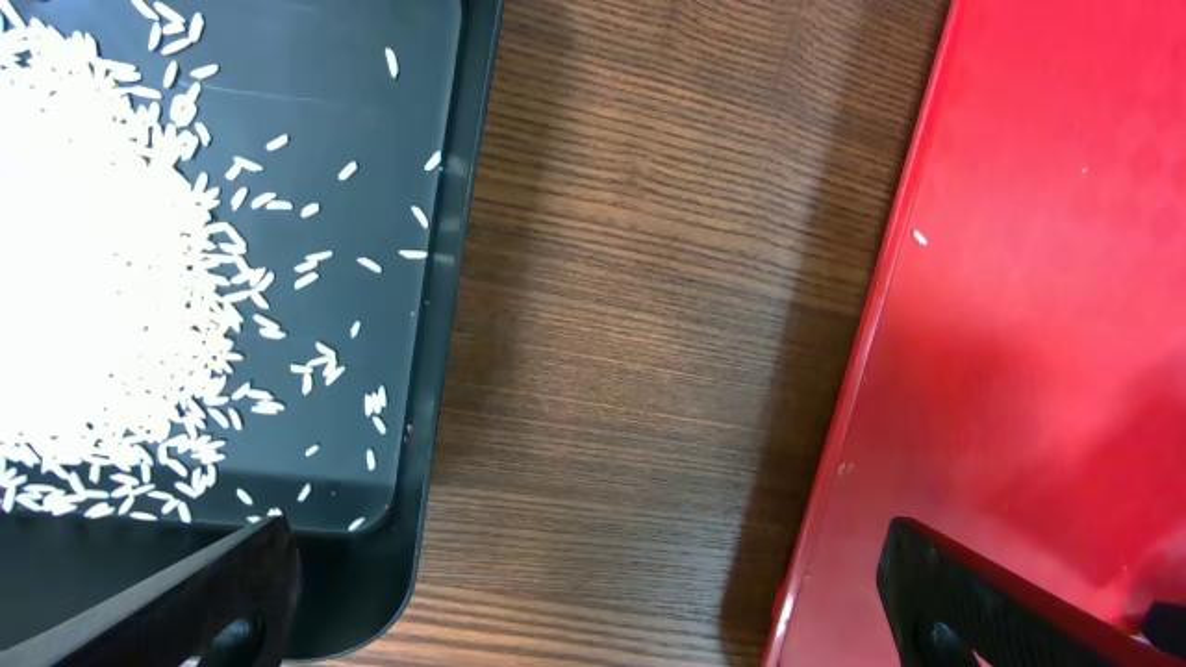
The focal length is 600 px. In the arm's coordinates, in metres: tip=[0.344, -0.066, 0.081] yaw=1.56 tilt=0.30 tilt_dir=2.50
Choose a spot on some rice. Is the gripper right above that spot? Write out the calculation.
Rice: at (113, 278)
Where the gripper would land: (538, 380)
Error right in the image ~ -0.109 m
Error up in the image ~ 0.034 m
Image right, in the arm's axes = (cos(yaw), sin(yaw)) = (cos(1.56), sin(1.56)) = (0.011, 1.000)
Image up, in the arm's axes = (-sin(yaw), cos(yaw)) = (-1.000, 0.011)
Move = error right * image right + error up * image up = -0.109 * (0.011, 1.000) + 0.034 * (-1.000, 0.011) = (-0.035, -0.109) m
Target = tip + move = (0.344, -0.066) + (-0.035, -0.109) = (0.309, -0.175) m
Length of the move = sqrt((-0.035)**2 + (-0.109)**2) = 0.114 m
Lined up (within 0.02 m)? 0.114 >= 0.02, so no
